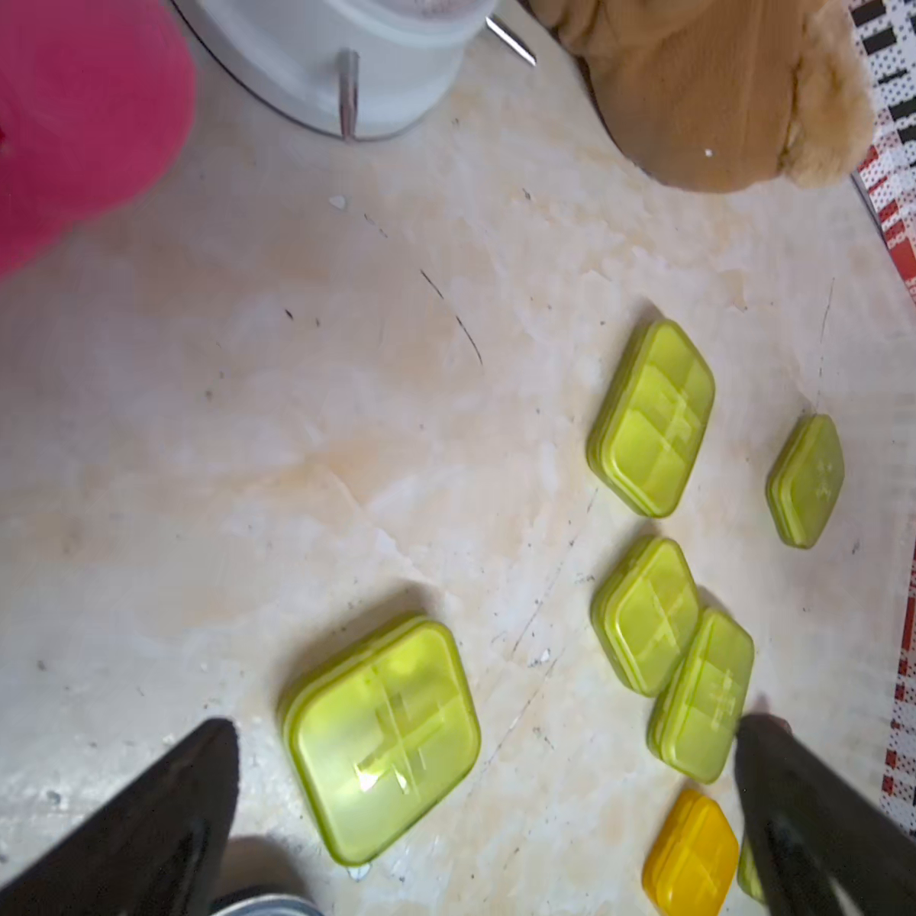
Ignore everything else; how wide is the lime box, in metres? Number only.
0.072

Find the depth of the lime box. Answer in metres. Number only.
0.195

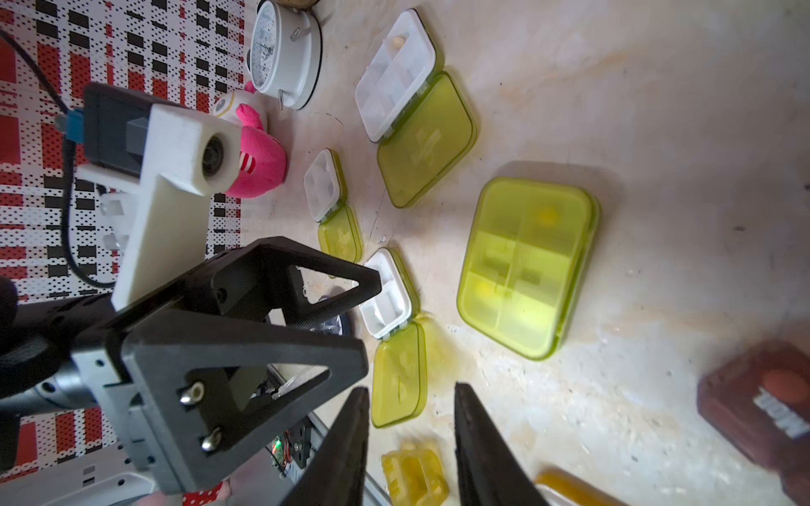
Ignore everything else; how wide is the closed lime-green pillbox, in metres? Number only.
0.070

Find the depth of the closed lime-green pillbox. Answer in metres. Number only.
0.168

